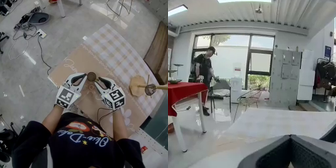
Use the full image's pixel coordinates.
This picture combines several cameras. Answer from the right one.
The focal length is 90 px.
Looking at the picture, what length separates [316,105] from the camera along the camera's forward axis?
2091 millimetres

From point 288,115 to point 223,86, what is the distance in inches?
94.06

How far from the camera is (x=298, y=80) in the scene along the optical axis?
269.8 cm

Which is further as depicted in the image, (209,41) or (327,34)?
(209,41)

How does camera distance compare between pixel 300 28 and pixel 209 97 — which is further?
pixel 209 97

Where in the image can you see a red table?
[169, 95]

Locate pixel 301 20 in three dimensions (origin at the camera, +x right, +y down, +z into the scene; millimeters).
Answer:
(1414, -2135, 2410)

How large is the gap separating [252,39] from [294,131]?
3889mm

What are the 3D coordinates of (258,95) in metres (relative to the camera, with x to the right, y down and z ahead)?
(0.209, 0.408, 3.224)

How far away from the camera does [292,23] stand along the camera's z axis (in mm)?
2771

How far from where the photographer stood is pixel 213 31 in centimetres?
369.4

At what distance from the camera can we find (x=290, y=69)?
8.928 ft

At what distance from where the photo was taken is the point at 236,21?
3.314 m

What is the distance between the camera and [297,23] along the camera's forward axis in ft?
8.794

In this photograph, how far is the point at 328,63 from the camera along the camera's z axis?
7.491 ft

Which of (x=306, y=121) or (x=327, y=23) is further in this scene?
(x=327, y=23)

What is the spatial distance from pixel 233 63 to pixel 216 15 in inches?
72.92

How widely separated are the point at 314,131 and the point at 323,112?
0.250 m
